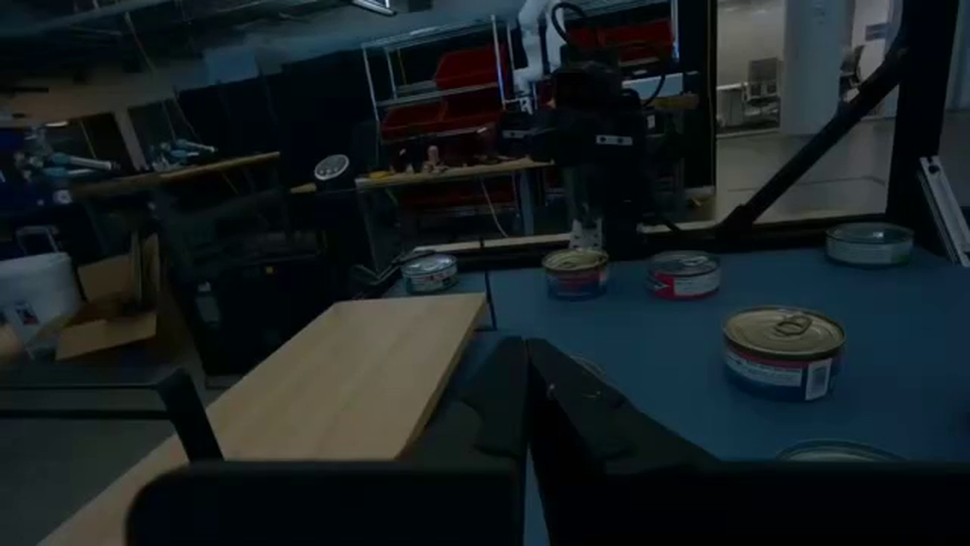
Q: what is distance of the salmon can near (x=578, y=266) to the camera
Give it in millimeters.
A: That's 613 mm.
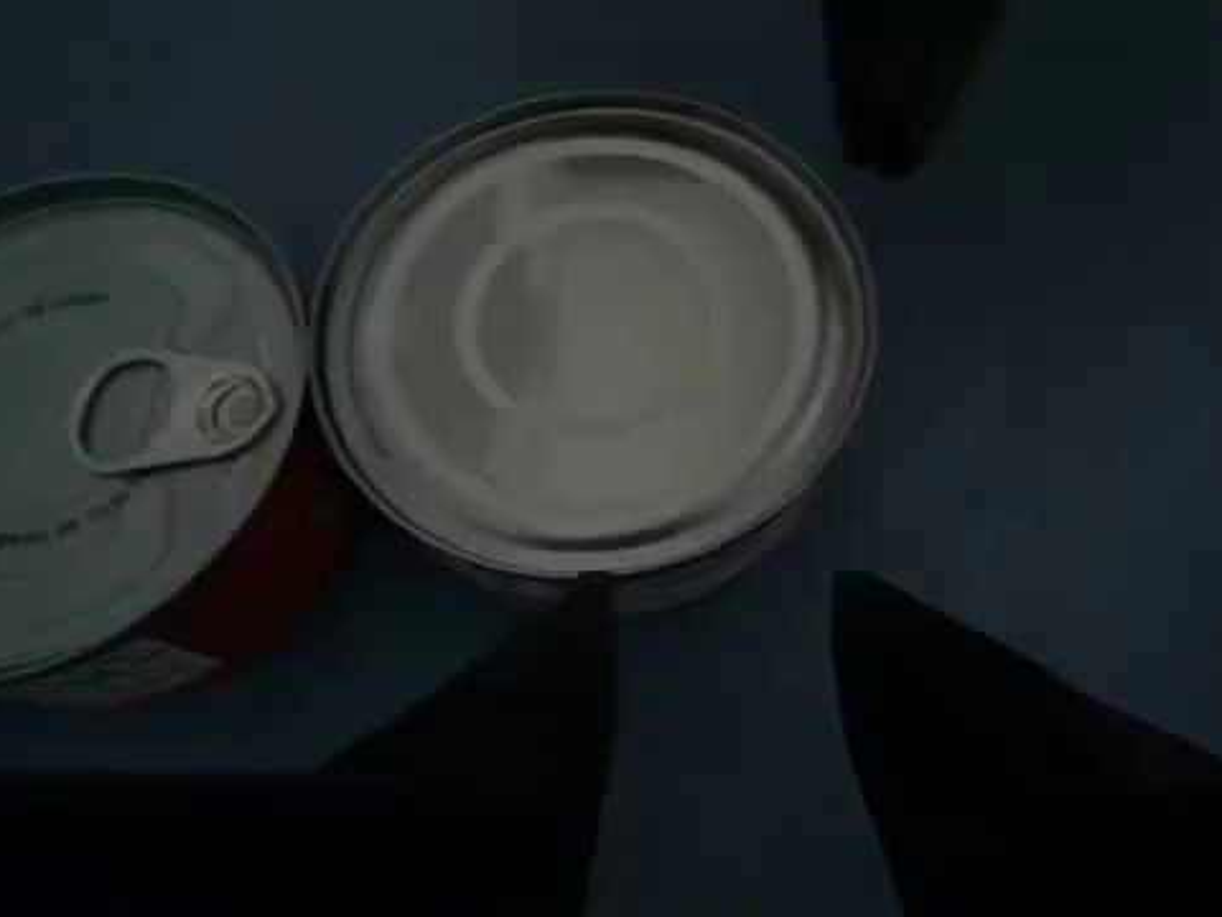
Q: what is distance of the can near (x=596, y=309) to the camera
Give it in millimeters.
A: That's 126 mm.
